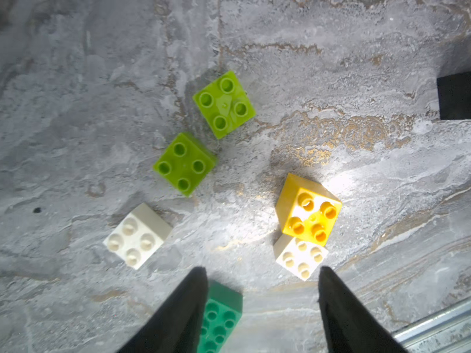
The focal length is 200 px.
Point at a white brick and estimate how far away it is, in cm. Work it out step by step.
Pixel: (142, 232)
Endpoints: (121, 221), (154, 251)
Apparent size = sqrt((154 - 121)^2 + (251 - 221)^2) = 45 px
Real size ≈ 3.1 cm
Distance from the camera = focal length * real size / apparent size = 200 * 3.1 / 45 = 13.8 cm
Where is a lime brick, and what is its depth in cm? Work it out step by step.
Pixel: (222, 102)
Endpoints: (204, 117), (245, 92)
Apparent size = sqrt((245 - 204)^2 + (117 - 92)^2) = 48 px
Real size ≈ 3.1 cm
Distance from the camera = focal length * real size / apparent size = 200 * 3.1 / 48 = 12.9 cm
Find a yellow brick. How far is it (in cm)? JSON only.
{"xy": [307, 207], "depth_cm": 12.9}
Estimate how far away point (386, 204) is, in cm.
17.4
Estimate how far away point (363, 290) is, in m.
0.191
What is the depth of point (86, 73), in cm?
14.0
